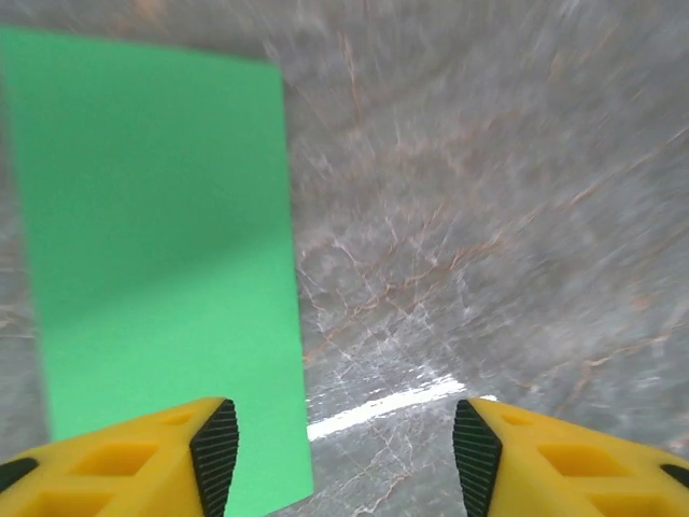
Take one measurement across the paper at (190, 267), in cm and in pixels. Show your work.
Physical size ≈ 10.8 cm
Opposite edges: (31, 280), (293, 259)
Size in pixels = √((293 − 31)² + (280 − 259)²) = 263 px
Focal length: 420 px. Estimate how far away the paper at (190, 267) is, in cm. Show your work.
Distance = focal length × physical size ÷ size in pixels = 420 × 10.8 ÷ 263 = 17.2 cm
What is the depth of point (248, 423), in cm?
18.9
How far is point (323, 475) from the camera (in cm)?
20.5
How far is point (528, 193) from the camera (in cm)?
21.6
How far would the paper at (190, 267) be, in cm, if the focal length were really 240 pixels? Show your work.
Distance = focal length × physical size ÷ size in pixels = 240 × 10.8 ÷ 263 = 9.9 cm
